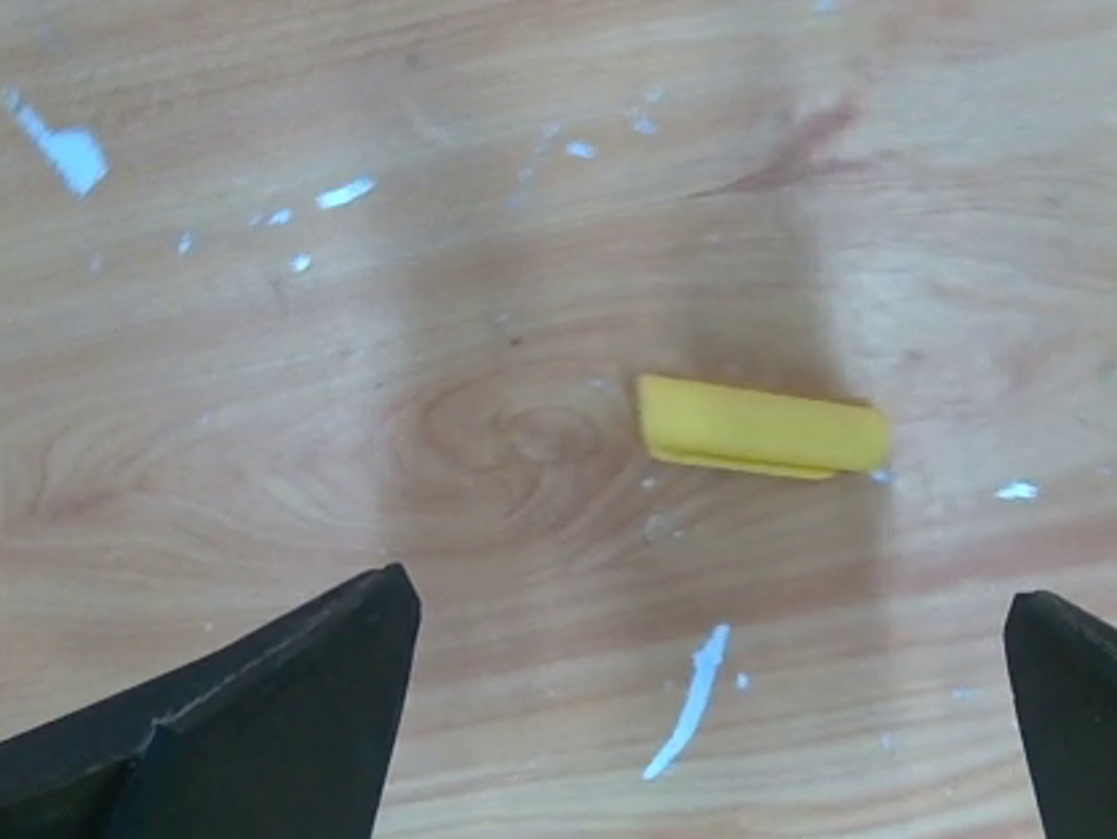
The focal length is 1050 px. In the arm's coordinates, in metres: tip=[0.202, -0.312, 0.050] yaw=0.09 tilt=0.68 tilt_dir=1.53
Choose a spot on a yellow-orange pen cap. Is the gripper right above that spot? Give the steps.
Yellow-orange pen cap: at (714, 426)
Where the gripper would land: (688, 536)
Gap right in the image ≈ 0.003 m
Gap up in the image ≈ 0.021 m
Image right, in the arm's axes = (cos(yaw), sin(yaw)) = (cos(0.09), sin(0.09)) = (0.996, 0.090)
Image up, in the arm's axes = (-sin(yaw), cos(yaw)) = (-0.090, 0.996)
Move = gap right · image right + gap up · image up = 0.003 · (0.996, 0.090) + 0.021 · (-0.090, 0.996) = (0.001, 0.021) m
Goal = tip + move = (0.202, -0.312) + (0.001, 0.021) = (0.203, -0.291) m
Length of the move = √(0.001² + 0.021²) = 0.021 m
Lined up (within 0.02 m)? 0.021 ≥ 0.02, so no
